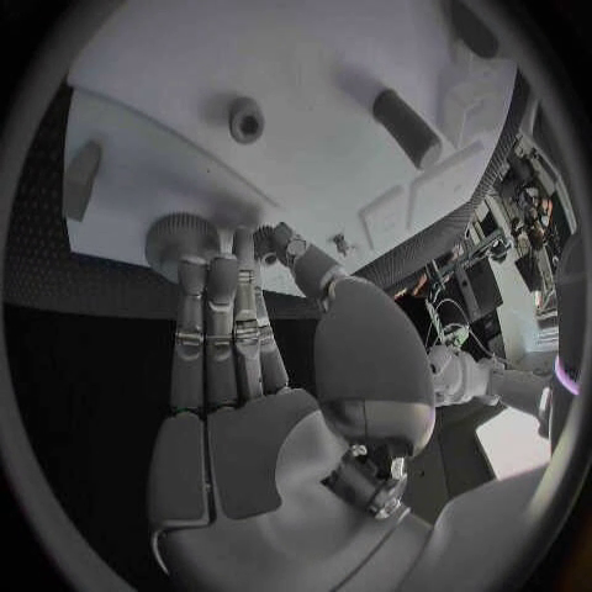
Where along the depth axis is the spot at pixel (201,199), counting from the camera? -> 92 mm.
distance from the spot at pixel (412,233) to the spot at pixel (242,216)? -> 285 mm.
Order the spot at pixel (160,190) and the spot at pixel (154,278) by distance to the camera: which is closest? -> The spot at pixel (160,190).
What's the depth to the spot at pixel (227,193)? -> 96 mm.
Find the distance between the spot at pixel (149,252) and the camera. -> 93 mm.
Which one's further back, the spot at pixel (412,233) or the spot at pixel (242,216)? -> The spot at pixel (412,233).
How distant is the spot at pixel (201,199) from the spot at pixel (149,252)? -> 52 mm.
